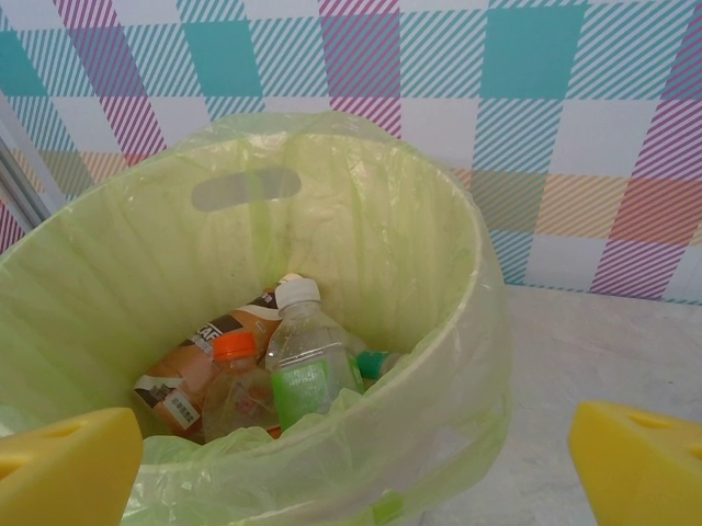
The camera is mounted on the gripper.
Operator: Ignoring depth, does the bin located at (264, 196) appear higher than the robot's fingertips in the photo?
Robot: yes
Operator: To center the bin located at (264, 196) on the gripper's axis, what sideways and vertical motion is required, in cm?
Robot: left by 7.1, down by 3.6
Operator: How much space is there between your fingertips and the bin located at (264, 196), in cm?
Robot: 29.1
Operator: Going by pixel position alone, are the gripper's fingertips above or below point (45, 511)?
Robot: above
